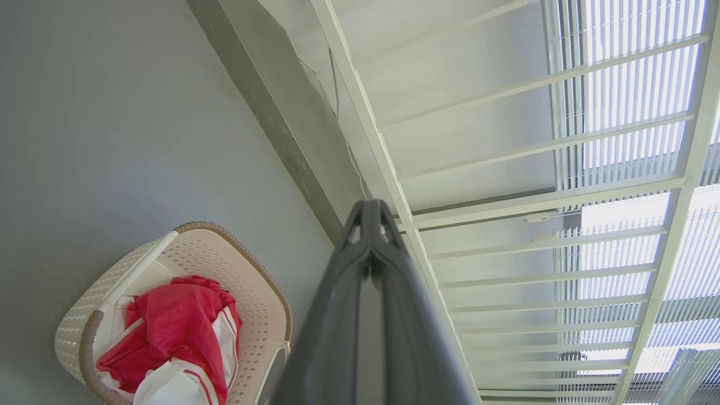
direct distance the spot at (648, 64)–the spot at (187, 379) (inches):
44.0
depth at the spot at (187, 379) (inches):
14.2
sensor-to-spot at (628, 62) distance (inches):
24.3
which nearer the spot at (548, 15) or the spot at (137, 314):
spot at (137, 314)
the spot at (168, 178) camera distance (inches):
19.0
the spot at (648, 64) or the spot at (189, 196) in front:
spot at (189, 196)
